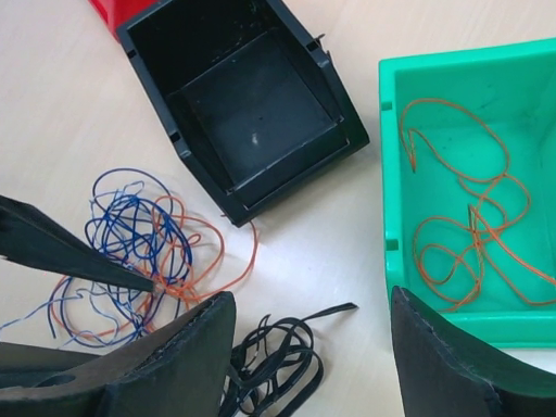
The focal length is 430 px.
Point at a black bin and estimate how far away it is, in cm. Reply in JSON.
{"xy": [245, 91], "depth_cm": 38.2}
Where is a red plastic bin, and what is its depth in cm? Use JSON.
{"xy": [118, 1], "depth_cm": 37.2}
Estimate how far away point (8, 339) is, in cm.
36.8
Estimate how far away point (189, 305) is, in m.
0.338
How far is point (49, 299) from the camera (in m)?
0.370
